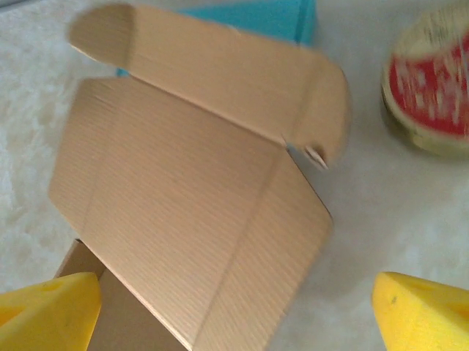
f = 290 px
I need to know whether the brown cardboard box @ (178, 183) is less than 6.6 cm from the hand's fingertips.
A: No
B: Yes
Answer:
A
Operator question: is the teal box @ (281, 20) on the right of the gripper?
A: No
B: Yes
Answer:
B
Relative to the claw's center line in the wrist camera, how far up or down is the teal box @ (281, 20)?
A: up 8.8 cm
B: down 8.8 cm
Answer:
A
Along the gripper's forward direction, how far do the fingertips have left to the teal box @ (281, 20)?
A: 4.2 cm
B: 43.7 cm
C: 20.1 cm
D: 9.2 cm
Answer:
C
